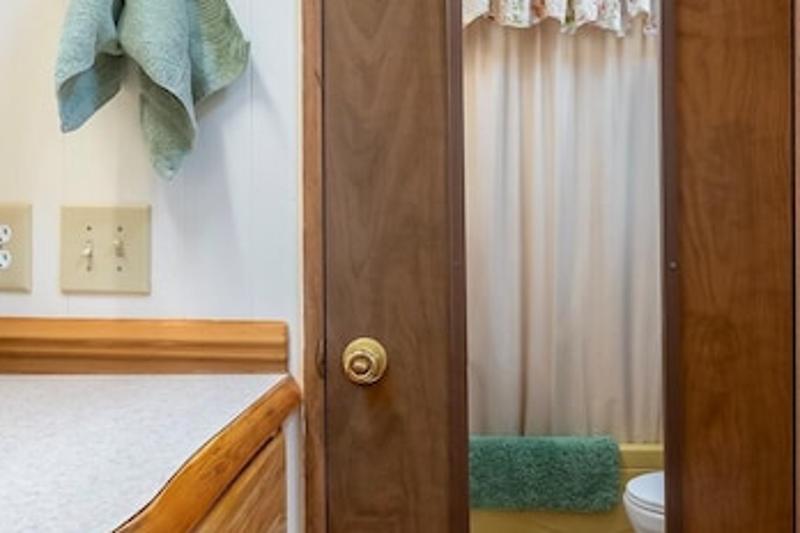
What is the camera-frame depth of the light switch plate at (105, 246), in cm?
105.2
